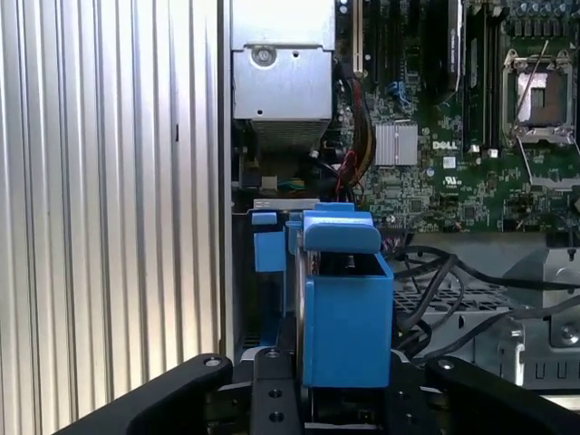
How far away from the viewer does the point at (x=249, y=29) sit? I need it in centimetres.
22

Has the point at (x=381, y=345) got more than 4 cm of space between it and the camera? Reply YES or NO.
YES.

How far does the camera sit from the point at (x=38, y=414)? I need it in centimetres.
38

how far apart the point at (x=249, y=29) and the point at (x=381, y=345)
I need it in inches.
8

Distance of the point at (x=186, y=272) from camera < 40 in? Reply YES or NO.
YES.

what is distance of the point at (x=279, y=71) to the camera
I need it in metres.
0.22

